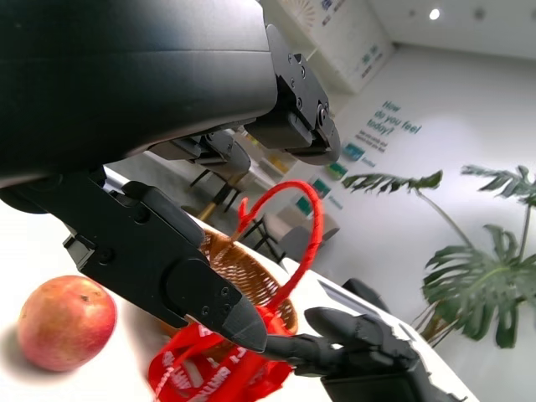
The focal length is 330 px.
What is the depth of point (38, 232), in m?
0.36
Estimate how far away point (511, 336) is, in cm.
124.3
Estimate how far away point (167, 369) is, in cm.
29.6
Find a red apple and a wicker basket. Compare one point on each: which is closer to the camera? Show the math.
Red apple: pixel (68, 322), depth ≈ 23.5 cm
Wicker basket: pixel (243, 269), depth ≈ 47.5 cm
Depths: 23.5 < 47.5
Closer: red apple
